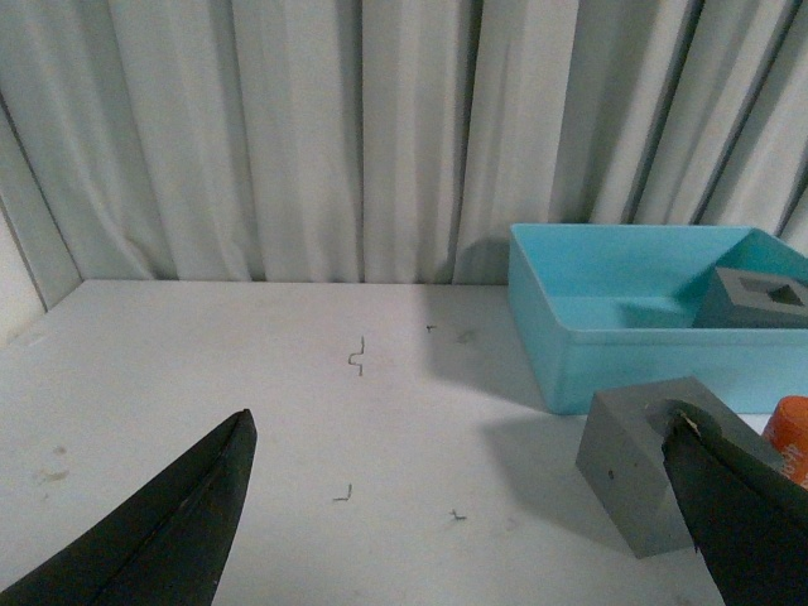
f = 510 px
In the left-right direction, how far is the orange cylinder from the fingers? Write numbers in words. Right: twenty-seven centimetres
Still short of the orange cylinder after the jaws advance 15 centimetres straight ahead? Yep
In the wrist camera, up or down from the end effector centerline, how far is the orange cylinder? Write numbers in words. Down: nineteen centimetres
